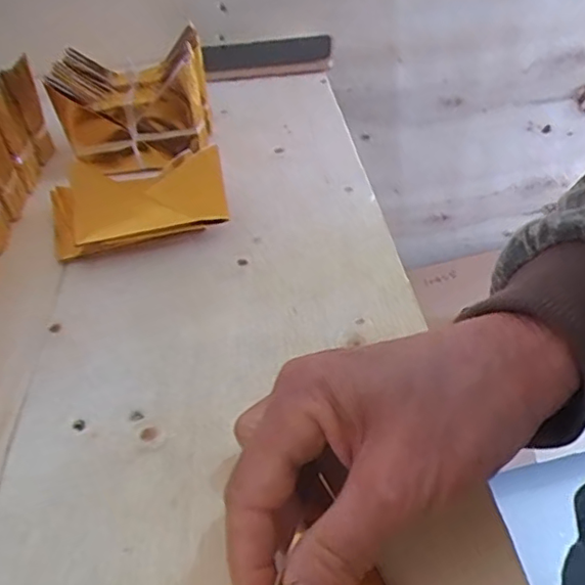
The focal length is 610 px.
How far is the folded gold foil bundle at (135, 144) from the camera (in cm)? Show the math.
Edge pixels: (74, 49), (107, 251)
Physical span ≈ 13.8 cm
Apparent span = √((107 - 74)² + (251 - 49)²) = 205 px
Distance = focal length × physical span / apparent span = 610 × 13.8 / 205 = 41.1 cm
